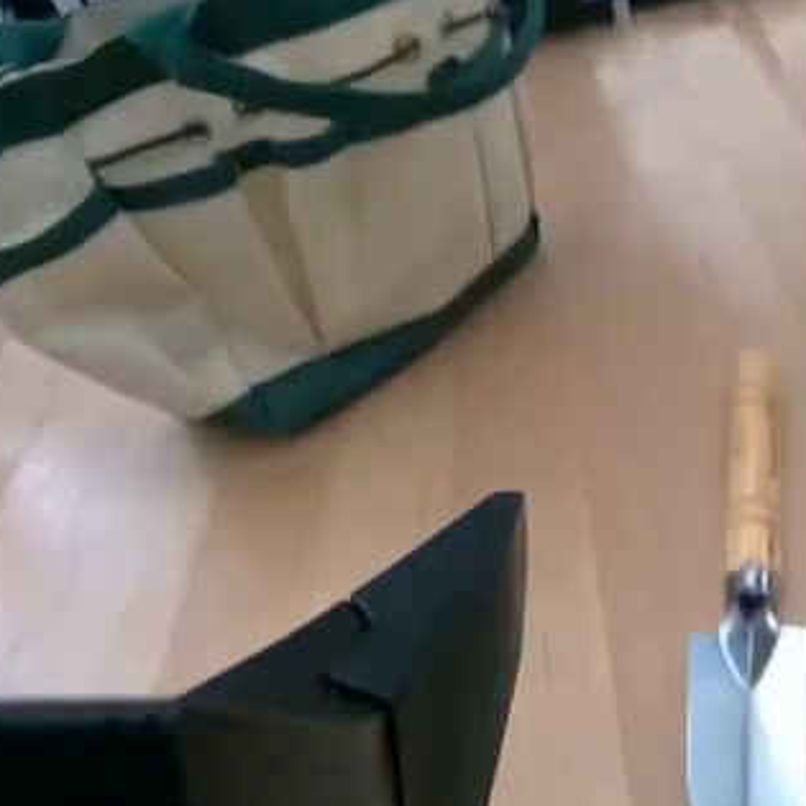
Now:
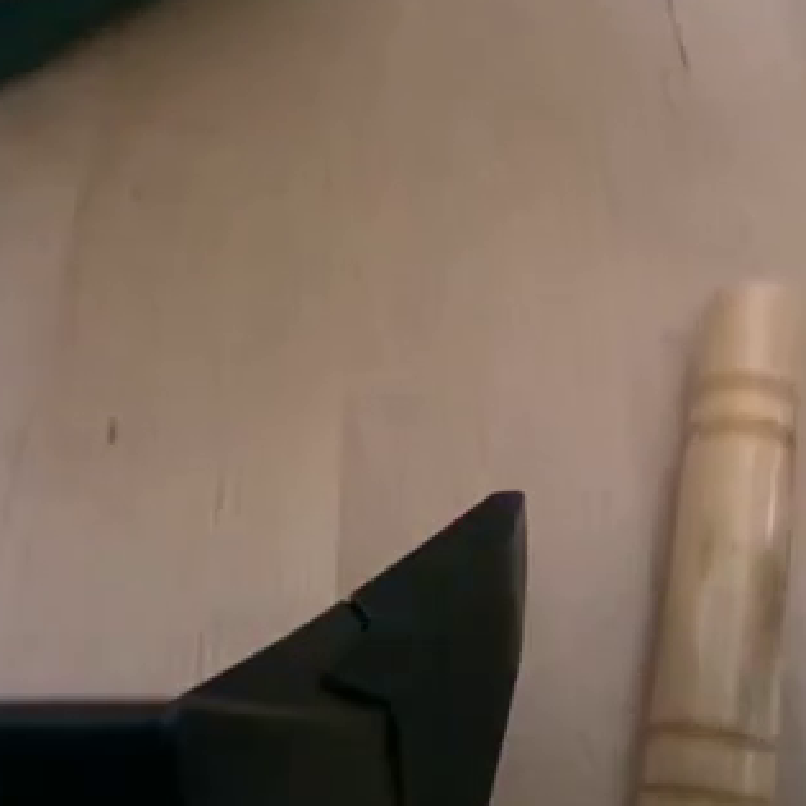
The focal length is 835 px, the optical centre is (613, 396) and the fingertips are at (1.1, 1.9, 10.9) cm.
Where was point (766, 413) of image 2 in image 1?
[755, 410]
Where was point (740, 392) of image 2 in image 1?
[743, 405]
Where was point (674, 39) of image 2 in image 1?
[709, 277]
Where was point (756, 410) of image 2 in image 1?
[750, 410]
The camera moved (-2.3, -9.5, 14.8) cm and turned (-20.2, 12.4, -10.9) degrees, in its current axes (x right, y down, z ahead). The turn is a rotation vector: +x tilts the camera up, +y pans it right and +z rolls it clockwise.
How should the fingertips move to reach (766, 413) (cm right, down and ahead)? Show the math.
Match in image 1: (755, 410)
Lens distortion: small
With the camera's turn undone = (755, 410) rotated by (20.2, -12.4, 10.9) degrees = (599, 118)
Shift in y = 118 - 413 = -295 px
Pixels from centre = 118 - 396 = -278 px
Depth = (focal length * move down - pixels from centre * move ahead) / shift = (835 * (-9.5) - (-278) * 14.8) / (-295) = (-7932.5 - (-4114.4)) / (-295) = -3818.1 / (-295) = 12.9 cm
Right of the camera = (x - centre x) * depth / focal length = (766 - 613) * 12.9 / 835 = 2.4 cm
Down from the camera = (y - centre y) * depth / focal length = (413 - 396) * 12.9 / 835 = 0.3 cm
Offset = (right, down, depth) - fingertips = (2.4, 0.3, 12.9) - (1.1, 1.9, 10.9) = (1.3, -1.6, 2.0) cm
Between the fingers? no
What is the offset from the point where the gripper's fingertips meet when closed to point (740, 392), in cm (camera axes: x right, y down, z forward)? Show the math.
Match in image 1: (743, 405)
Lens distortion: small
With the camera's turn undone = (743, 405) rotated by (20.2, -12.4, 10.9) degrees = (588, 110)
Shift in y = 110 - 392 = -282 px
Pixels from centre = 110 - 396 = -286 px
Depth = (focal length * move down - pixels from centre * move ahead) / shift = (835 * (-9.5) - (-286) * 14.8) / (-282) = (-7932.5 - (-4232.8)) / (-282) = -3699.7 / (-282) = 13.1 cm
Right of the camera = (x - centre x) * depth / focal length = (740 - 613) * 13.1 / 835 = 2.0 cm
Down from the camera = (y - centre y) * depth / focal length = (392 - 396) * 13.1 / 835 = -0.1 cm
Offset = (right, down, depth) - fingertips = (2.0, -0.1, 13.1) - (1.1, 1.9, 10.9) = (0.9, -2.0, 2.2) cm
Between the fingers? no
